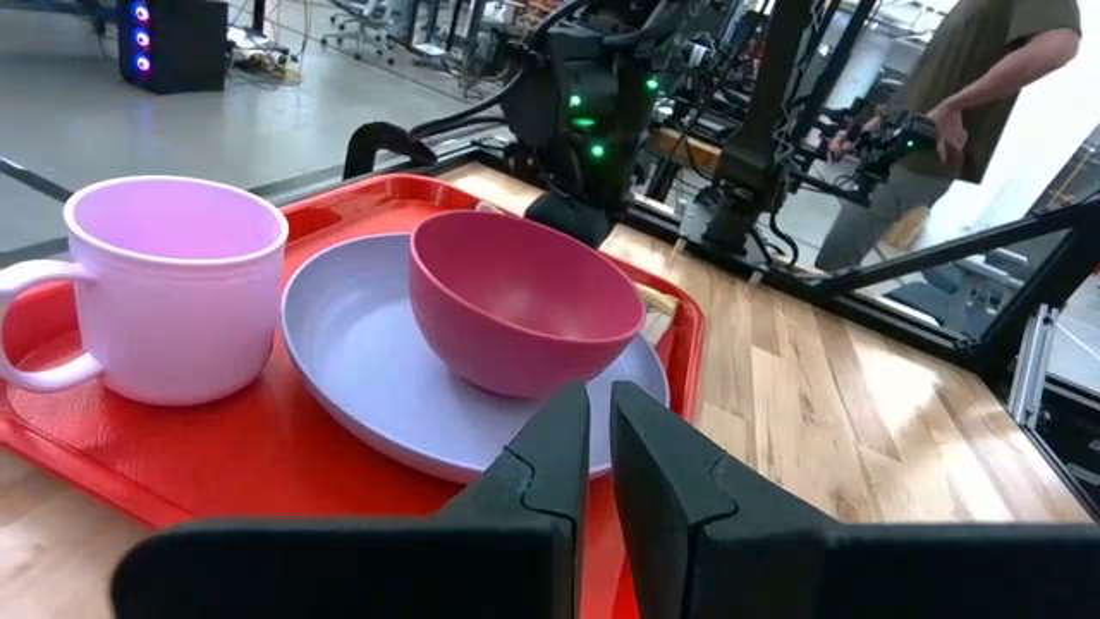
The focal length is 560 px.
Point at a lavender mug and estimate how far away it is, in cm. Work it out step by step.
Location: (177, 239)
Endpoints: (128, 398), (152, 176)
Span in the image = sqrt((152 - 128)**2 + (398 - 176)**2) = 223 px
Physical span ~ 11.0 cm
Distance = focal length * physical span / span in the image = 560 * 11.0 / 223 = 27.6 cm
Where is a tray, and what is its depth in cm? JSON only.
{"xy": [250, 454], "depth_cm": 27.1}
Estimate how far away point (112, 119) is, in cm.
249.7
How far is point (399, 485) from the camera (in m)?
0.285
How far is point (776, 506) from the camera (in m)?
0.061
